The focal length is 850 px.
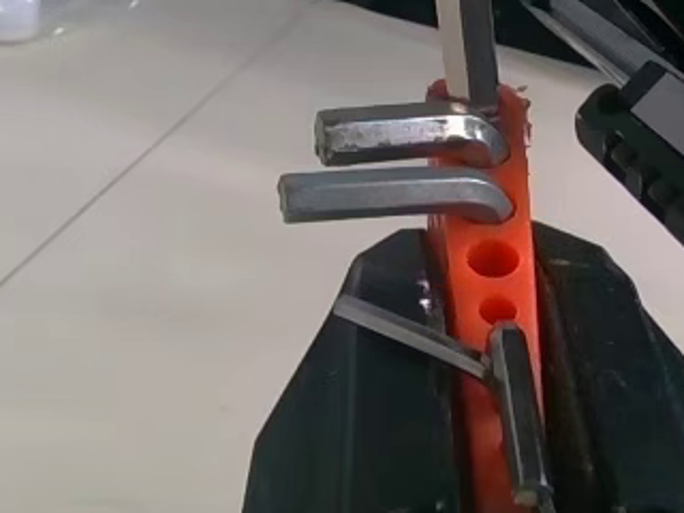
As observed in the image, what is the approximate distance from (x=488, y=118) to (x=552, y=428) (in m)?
0.028

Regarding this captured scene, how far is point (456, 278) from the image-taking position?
2.92 inches

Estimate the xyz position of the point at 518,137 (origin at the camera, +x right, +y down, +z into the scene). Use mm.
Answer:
(17, -11, 79)

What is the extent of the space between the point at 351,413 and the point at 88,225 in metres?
0.320

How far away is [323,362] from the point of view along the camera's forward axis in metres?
0.070

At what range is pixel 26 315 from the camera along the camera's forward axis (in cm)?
31.3

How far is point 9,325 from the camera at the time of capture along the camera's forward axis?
308 mm

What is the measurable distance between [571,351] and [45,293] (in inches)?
11.21

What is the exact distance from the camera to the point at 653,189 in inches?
4.03

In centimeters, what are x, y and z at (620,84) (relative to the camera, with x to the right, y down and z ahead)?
(4.0, -2.4, 11.6)

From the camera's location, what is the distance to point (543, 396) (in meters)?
0.073

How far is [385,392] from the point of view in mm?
66

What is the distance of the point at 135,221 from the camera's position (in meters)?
0.372

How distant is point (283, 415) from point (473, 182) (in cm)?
2.6

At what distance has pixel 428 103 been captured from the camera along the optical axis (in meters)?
0.077

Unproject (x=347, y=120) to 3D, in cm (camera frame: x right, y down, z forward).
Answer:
(0.1, -1.2, 7.5)
